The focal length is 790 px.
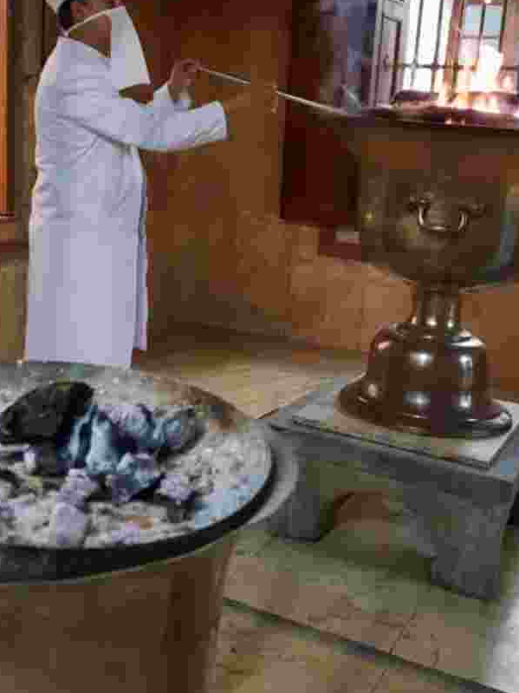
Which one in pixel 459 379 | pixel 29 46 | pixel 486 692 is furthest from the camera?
pixel 29 46

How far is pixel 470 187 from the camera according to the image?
2.09 metres

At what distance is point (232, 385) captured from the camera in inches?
154

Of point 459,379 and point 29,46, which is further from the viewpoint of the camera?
point 29,46

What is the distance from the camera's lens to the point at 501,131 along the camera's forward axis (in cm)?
197

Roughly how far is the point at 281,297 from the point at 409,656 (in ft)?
10.4

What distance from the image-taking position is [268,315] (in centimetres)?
494

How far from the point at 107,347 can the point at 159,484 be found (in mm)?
1887

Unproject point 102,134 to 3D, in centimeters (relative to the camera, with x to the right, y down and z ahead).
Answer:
(-52, -71, 258)

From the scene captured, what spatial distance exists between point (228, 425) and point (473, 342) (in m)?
1.46

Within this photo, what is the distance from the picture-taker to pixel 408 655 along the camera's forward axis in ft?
6.24

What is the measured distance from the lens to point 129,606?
0.84m

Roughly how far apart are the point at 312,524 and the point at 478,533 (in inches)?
20.2

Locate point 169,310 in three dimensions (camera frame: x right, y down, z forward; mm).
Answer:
(-582, -233, 5074)

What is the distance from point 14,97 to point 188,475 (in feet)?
10.3

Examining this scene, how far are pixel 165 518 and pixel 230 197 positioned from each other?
13.5 ft

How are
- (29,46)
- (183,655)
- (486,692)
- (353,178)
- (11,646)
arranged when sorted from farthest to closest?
(353,178) → (29,46) → (486,692) → (183,655) → (11,646)

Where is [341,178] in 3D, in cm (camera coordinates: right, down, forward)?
(46, -94, 436)

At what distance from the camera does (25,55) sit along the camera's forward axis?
11.9 ft

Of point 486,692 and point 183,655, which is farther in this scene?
point 486,692

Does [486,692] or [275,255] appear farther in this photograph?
[275,255]

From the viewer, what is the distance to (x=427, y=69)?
4.66 metres

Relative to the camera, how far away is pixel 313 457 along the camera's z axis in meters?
2.32
